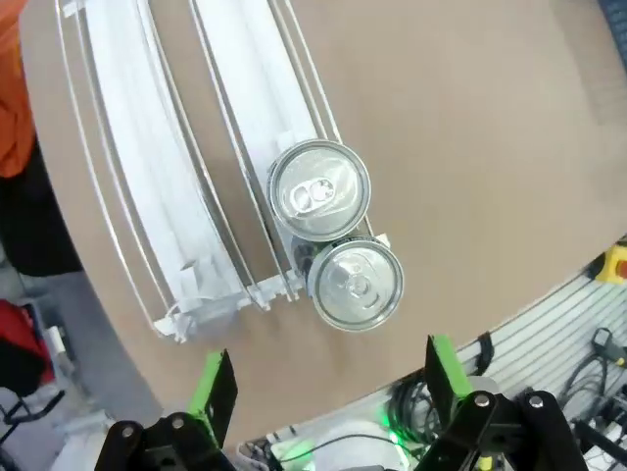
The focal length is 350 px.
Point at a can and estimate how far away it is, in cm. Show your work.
Position in the image: (318, 181)
Edge pixels: (267, 190), (370, 190)
Size in the image = 370 - 267 = 103 px
Physical size ≈ 5.5 cm
Distance from the camera = focal length × physical size / size in the image = 350 × 5.5 / 103 = 18.7 cm
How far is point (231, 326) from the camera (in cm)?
34.1
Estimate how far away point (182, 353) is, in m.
0.338
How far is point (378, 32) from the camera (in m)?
0.308
